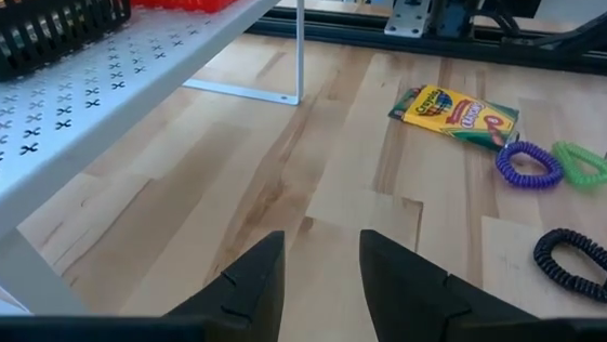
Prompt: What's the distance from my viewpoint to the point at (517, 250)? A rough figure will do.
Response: The camera's distance to the point at (517, 250) comes out to 0.25 m.

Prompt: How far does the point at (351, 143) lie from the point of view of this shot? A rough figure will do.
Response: From the lens, the point at (351, 143) is about 0.34 m away.

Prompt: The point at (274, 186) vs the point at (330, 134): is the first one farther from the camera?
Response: No

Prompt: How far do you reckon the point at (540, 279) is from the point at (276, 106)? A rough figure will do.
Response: The direct distance between the point at (540, 279) and the point at (276, 106) works out to 0.28 m.

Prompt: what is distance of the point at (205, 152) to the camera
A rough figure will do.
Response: The camera's distance to the point at (205, 152) comes out to 0.34 m.

